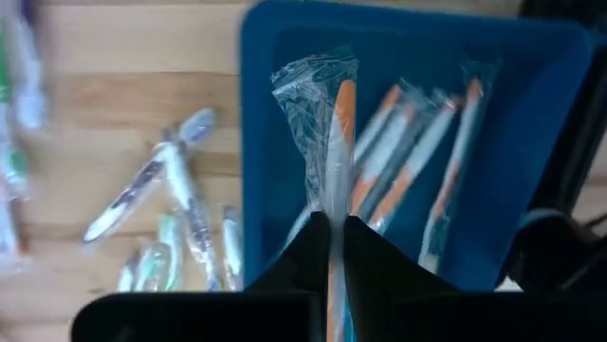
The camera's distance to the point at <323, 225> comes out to 9.6 cm.
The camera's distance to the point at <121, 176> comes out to 26.1 cm.
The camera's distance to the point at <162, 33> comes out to 21.6 cm.
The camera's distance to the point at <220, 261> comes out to 29.4 cm.
